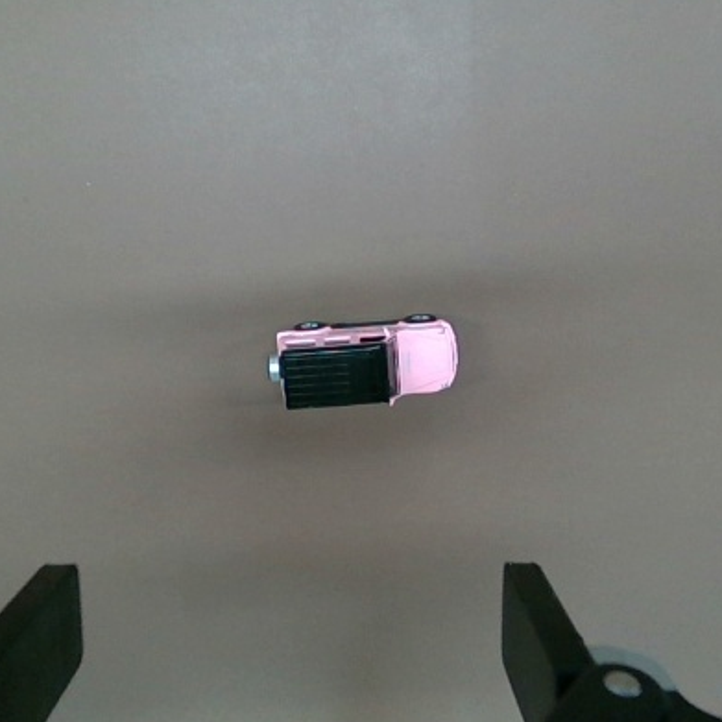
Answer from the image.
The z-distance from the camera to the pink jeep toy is 44.7 centimeters.
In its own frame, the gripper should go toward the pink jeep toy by 3.3 centimeters right and 0.3 centimeters up.
